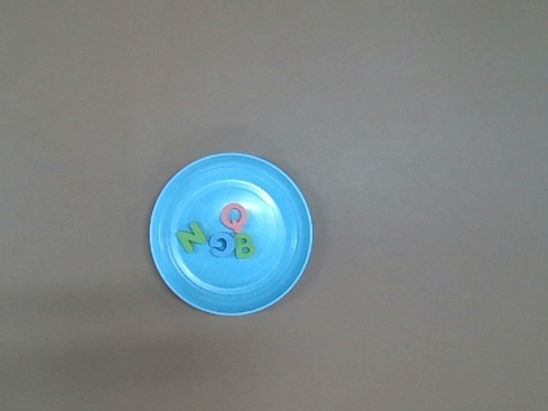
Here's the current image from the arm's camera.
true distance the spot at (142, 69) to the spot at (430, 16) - 36cm.
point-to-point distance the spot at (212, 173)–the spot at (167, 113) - 10cm.
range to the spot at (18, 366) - 61cm.
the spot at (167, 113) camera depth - 63cm.
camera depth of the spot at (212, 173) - 62cm.
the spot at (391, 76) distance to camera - 65cm.
